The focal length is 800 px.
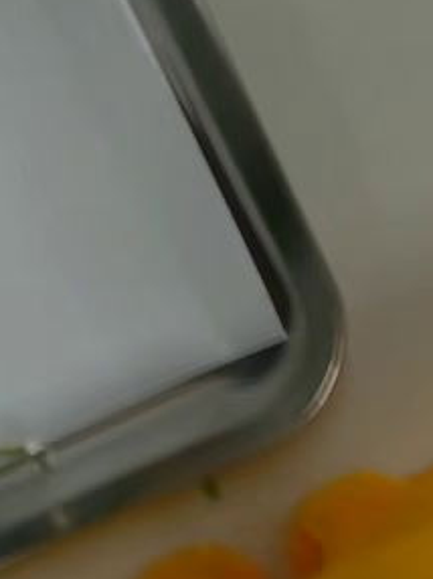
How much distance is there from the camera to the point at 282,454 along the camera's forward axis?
0.280 meters

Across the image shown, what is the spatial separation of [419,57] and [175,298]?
0.368 feet

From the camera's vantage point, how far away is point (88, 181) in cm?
26.2

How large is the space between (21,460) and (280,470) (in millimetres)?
89

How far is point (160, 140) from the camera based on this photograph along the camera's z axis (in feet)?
0.846

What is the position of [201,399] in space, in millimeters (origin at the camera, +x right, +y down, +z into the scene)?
(-5, 35, 265)

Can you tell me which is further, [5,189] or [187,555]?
[187,555]

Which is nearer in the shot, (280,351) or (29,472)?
(280,351)

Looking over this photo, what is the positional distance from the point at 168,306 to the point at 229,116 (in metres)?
0.072

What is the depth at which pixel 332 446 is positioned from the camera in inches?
10.97

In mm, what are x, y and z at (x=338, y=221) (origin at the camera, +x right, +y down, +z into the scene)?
(41, -23, 262)

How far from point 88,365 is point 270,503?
7.9 cm

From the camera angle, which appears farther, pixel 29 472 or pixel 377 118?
pixel 29 472

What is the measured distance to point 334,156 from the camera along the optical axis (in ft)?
0.845

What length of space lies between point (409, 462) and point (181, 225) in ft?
0.374

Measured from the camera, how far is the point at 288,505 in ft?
0.931

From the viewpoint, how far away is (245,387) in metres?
0.258

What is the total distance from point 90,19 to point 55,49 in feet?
0.048

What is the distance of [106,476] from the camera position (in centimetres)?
25.5

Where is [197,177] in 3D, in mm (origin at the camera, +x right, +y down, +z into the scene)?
(-6, -37, 260)

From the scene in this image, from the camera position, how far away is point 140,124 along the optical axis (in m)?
0.257
